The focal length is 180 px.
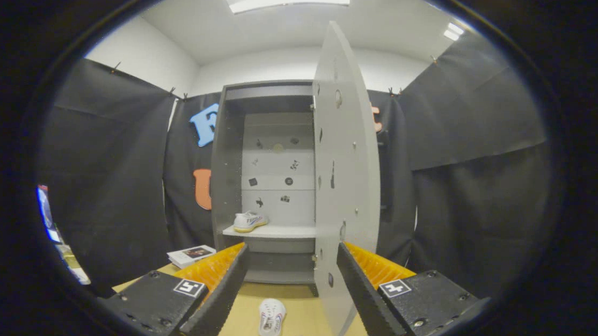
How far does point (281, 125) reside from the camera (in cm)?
87.8

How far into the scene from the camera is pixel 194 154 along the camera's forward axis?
1.09 meters

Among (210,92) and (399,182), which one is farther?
(210,92)

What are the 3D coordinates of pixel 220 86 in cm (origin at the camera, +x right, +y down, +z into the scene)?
(-72.6, -91.6, 139.4)

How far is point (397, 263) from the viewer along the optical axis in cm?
93.5

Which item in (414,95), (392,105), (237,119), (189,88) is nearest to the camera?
(237,119)

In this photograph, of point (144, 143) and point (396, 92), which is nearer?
point (144, 143)

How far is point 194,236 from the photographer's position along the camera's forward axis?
965 mm

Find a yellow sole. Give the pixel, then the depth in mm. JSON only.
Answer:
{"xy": [249, 221], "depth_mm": 552}

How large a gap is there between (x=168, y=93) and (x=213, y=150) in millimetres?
1123

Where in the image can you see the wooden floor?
(307, 317)

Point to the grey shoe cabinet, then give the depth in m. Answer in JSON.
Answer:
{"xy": [227, 164], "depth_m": 0.661}

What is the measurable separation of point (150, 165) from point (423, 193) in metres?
1.87

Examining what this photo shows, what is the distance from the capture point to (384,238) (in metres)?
0.99

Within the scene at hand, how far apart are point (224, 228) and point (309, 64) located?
1655mm

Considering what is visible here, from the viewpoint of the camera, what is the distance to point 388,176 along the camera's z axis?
1063mm

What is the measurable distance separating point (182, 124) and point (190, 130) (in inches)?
4.07

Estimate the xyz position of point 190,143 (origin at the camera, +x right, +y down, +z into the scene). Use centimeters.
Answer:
(-78.9, -22.8, 111.3)

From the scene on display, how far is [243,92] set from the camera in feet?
1.99

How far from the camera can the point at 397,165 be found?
107.3 centimetres
